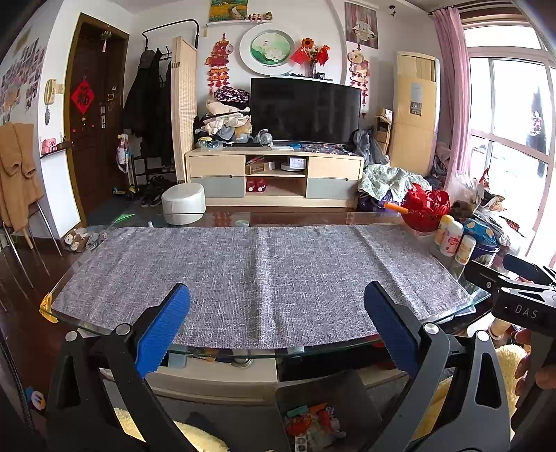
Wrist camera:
- 3D dist the surface at (370, 114) to the surface at (336, 155): 0.86 m.
- estimated depth of the surface at (320, 93): 1.75 m.
- the surface at (218, 137) / the surface at (277, 320) distance: 1.75 m.
- estimated depth of the surface at (191, 81): 1.49 m.
